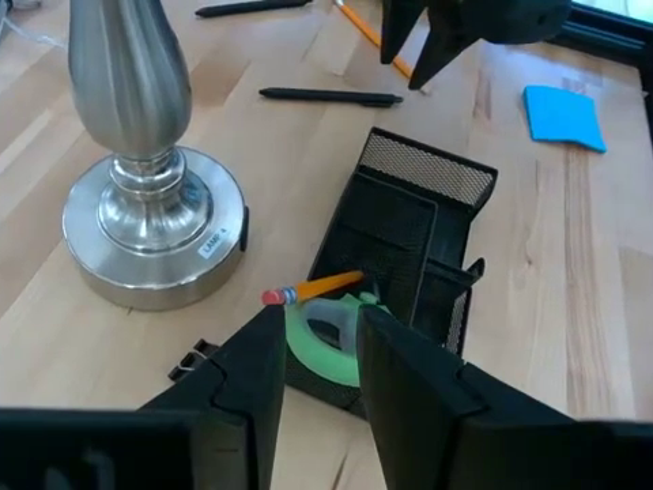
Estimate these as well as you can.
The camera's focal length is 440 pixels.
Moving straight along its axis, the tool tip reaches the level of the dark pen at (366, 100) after 36.6 cm.
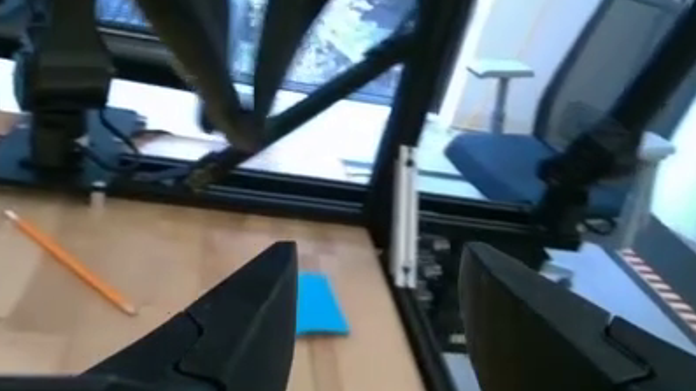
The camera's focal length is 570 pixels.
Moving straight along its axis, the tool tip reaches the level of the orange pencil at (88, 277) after 33.2 cm.
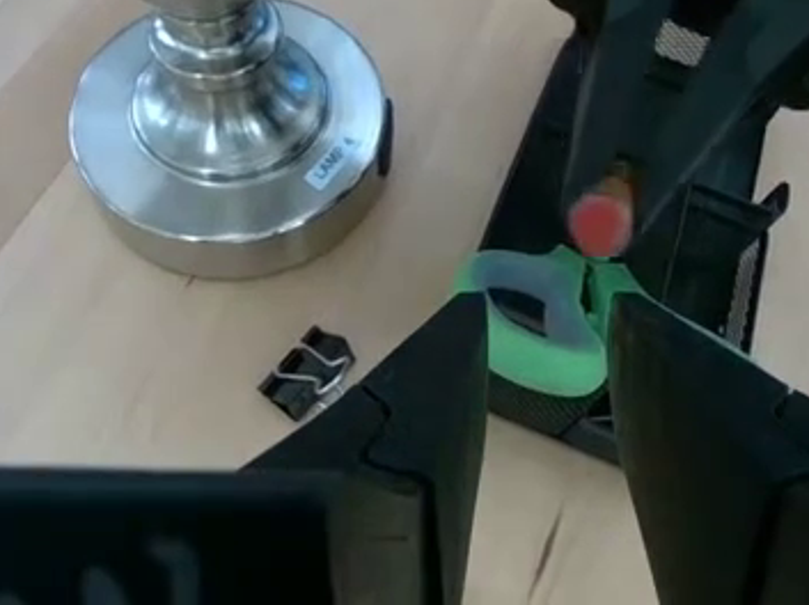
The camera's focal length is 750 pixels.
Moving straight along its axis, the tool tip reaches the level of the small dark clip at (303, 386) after 13.9 cm.
